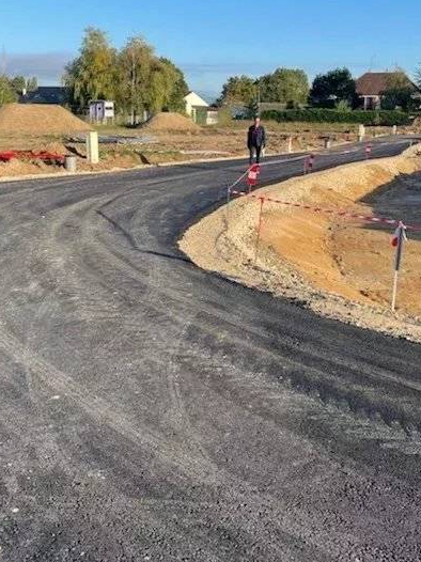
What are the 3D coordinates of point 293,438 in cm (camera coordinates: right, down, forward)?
(65, 123, 520)

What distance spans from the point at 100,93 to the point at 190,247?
65.7 metres

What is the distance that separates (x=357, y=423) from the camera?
5.43 meters

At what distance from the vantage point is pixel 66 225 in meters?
14.6

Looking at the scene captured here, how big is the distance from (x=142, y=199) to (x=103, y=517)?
15543mm

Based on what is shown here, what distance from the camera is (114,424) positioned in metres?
5.43

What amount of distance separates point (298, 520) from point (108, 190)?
1758 cm

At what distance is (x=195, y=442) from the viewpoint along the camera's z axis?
5139mm

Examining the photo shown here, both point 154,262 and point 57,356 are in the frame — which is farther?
point 154,262

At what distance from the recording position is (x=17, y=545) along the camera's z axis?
13.1 feet

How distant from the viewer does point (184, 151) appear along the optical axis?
4014cm

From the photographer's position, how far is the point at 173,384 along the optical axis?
20.4 ft

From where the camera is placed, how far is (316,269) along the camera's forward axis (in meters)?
14.4

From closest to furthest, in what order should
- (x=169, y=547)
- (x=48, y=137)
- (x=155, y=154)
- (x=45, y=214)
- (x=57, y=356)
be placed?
(x=169, y=547), (x=57, y=356), (x=45, y=214), (x=155, y=154), (x=48, y=137)

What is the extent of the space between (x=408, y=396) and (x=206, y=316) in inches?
118

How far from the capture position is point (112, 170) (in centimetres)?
2768

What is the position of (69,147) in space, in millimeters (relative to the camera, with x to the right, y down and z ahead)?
(-7392, -7030, 34992)

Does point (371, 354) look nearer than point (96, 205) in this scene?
Yes

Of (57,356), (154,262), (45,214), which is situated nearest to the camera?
(57,356)

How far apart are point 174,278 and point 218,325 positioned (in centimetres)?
236

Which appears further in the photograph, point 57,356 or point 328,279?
point 328,279

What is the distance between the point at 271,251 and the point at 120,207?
16.3ft

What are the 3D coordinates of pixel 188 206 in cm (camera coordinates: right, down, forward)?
(-60, -205, 1816)
